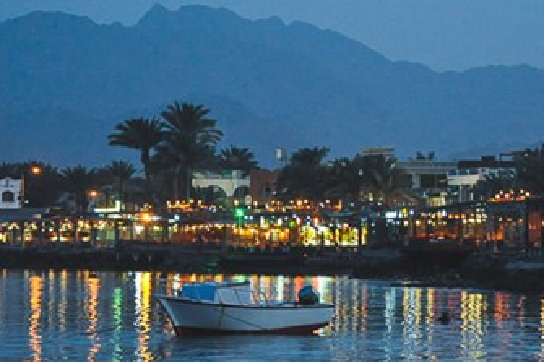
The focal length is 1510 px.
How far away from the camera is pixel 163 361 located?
50.1 metres

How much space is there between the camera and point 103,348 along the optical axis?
56018mm

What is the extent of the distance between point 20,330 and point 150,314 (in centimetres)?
1297

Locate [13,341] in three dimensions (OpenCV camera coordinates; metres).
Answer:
(-10.05, 6.28, 59.51)

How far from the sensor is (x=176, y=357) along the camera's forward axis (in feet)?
167

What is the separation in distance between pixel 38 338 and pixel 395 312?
22.6 meters

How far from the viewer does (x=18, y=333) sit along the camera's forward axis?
210ft

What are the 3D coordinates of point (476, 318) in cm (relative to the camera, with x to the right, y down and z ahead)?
(970, 655, 7123)

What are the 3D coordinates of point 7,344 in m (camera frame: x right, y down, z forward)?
(-10.02, 6.23, 57.91)

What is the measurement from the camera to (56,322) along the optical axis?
235 ft

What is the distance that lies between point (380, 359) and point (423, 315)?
2415cm

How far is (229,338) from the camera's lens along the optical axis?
58.7 meters

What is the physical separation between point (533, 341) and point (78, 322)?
2385 cm

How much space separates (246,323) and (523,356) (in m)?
12.3

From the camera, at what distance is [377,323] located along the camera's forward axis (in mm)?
68770

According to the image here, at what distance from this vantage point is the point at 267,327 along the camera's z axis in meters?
58.9

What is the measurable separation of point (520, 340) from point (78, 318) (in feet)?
81.7
